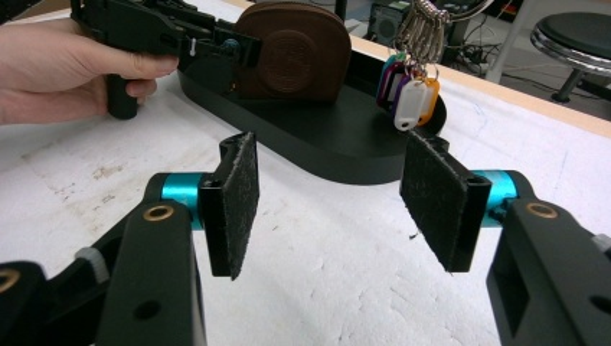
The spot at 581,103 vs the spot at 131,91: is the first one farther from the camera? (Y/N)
Y

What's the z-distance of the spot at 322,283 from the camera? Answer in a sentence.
The depth is 189 mm.

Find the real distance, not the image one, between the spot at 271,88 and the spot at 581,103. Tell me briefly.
Somewhere around 1846 mm.

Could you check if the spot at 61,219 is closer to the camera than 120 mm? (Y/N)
N

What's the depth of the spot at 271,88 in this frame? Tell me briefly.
299 mm from the camera.

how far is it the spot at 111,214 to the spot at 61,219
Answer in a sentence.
It comes to 33 mm.

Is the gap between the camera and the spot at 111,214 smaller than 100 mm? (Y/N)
N

